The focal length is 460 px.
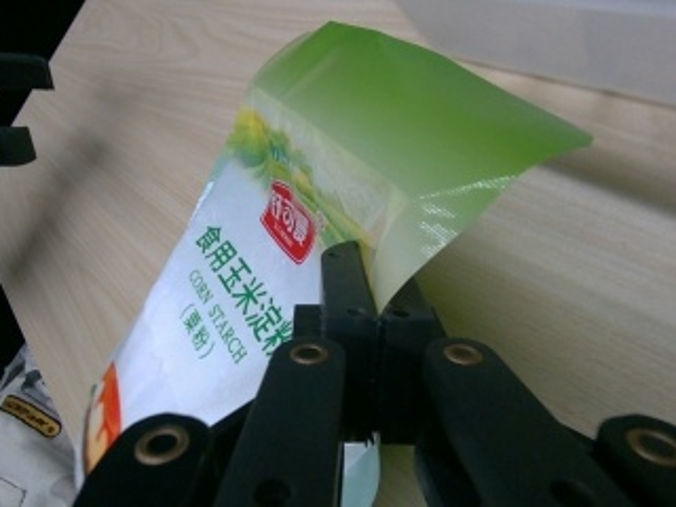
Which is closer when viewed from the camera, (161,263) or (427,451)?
(427,451)

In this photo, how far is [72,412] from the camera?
25.6cm

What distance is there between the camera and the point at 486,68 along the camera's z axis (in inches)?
7.24

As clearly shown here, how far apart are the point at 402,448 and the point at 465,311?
0.050m

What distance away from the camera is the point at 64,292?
30.8cm

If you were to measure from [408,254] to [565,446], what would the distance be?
0.149 ft

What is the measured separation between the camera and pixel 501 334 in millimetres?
148

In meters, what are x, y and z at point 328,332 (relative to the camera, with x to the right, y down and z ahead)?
(-0.002, 0.014, 0.080)

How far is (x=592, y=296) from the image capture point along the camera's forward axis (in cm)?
13.8

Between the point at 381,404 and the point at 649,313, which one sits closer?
the point at 381,404

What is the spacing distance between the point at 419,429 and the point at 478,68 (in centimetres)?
15.6

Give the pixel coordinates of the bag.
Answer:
[294,212]

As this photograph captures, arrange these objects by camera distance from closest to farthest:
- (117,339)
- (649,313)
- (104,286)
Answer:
(649,313) < (117,339) < (104,286)

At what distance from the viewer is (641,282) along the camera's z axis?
13.3 centimetres

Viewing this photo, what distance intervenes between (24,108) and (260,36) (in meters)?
0.372

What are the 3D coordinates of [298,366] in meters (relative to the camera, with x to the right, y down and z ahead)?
(-0.006, 0.017, 0.069)

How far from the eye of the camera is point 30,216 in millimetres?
384

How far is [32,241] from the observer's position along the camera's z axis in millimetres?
363

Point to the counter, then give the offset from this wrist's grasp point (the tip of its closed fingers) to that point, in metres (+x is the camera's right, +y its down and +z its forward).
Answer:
(611, 275), offset (0.076, 0.000, 0.025)
